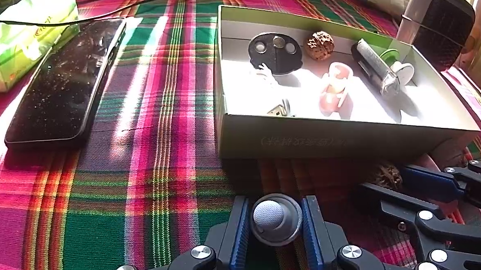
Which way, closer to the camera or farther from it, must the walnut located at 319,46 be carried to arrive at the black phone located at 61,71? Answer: Closer.
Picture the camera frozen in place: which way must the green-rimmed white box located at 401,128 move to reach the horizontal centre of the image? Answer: Left.
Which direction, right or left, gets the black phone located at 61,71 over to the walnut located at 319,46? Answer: Right.
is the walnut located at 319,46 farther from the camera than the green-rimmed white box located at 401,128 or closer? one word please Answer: Farther.
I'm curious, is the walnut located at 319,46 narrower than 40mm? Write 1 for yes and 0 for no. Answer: 1
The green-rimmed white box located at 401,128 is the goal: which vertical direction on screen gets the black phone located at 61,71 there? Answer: Down.
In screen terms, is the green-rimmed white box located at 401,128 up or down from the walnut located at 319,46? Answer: Down.
